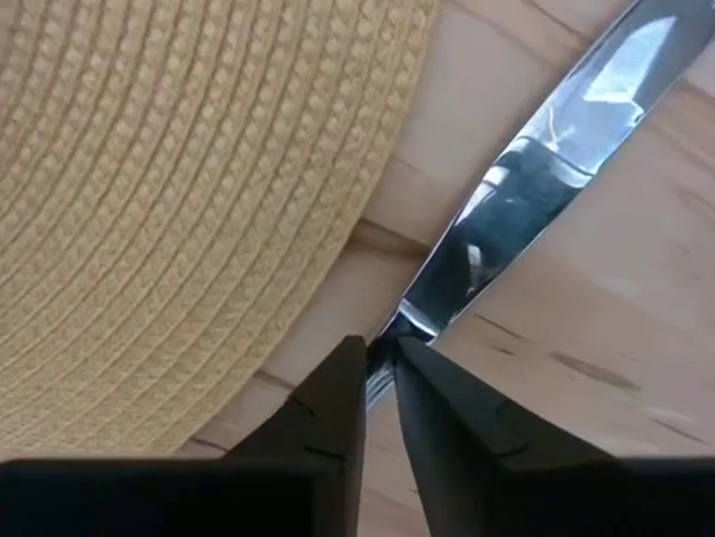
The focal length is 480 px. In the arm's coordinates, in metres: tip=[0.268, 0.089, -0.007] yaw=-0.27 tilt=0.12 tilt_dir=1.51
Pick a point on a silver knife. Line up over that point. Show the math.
Silver knife: pixel (532, 164)
Going straight down, the gripper lands at: (379, 344)
Error right in the image ~ 0.032 m
Error up in the image ~ 0.042 m
Image right, in the arm's axes = (cos(yaw), sin(yaw)) = (cos(-0.27), sin(-0.27)) = (0.964, -0.267)
Image up, in the arm's axes = (-sin(yaw), cos(yaw)) = (0.267, 0.964)
Move = error right * image right + error up * image up = 0.032 * (0.964, -0.267) + 0.042 * (0.267, 0.964) = (0.042, 0.032) m
Goal = tip + move = (0.268, 0.089) + (0.042, 0.032) = (0.310, 0.121) m
Distance to move = sqrt(0.042**2 + 0.032**2) = 0.053 m
Lined up before moving (within 0.02 m)? 0.053 >= 0.02, so no
